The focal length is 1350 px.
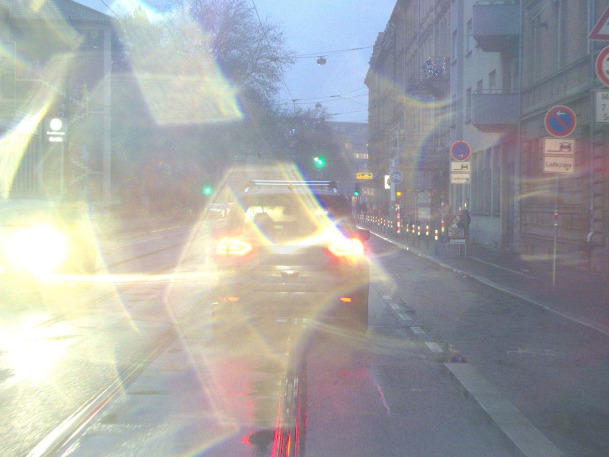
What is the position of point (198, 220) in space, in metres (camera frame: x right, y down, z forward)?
(-1.16, -0.09, 14.76)

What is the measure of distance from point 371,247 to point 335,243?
0.40m

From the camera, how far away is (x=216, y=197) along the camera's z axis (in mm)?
14803

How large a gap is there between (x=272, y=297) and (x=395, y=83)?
179 inches

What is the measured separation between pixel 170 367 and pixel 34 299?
625 cm

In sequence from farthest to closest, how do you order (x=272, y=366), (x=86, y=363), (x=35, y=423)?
(x=272, y=366), (x=86, y=363), (x=35, y=423)

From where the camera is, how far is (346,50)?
1813 cm

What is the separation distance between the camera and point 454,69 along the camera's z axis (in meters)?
18.1

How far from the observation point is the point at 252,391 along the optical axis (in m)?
14.7

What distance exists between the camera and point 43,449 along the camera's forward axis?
8.44 metres

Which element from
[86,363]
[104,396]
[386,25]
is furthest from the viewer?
[386,25]

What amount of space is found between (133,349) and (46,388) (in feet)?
10.7

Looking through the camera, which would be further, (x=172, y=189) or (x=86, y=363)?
(x=172, y=189)

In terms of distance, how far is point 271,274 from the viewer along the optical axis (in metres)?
14.7

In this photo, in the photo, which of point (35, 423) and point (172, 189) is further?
point (172, 189)

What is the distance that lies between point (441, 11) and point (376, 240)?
3149 millimetres

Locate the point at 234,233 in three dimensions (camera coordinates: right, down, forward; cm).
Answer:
(-76, 6, 1475)

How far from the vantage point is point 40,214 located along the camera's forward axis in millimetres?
20325

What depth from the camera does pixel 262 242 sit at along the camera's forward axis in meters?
14.8

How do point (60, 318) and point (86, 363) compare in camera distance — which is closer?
point (86, 363)

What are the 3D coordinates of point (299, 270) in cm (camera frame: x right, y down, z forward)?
(-6, 45, 1473)

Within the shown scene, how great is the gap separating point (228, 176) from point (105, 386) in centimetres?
403

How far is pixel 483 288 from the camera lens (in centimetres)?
2630
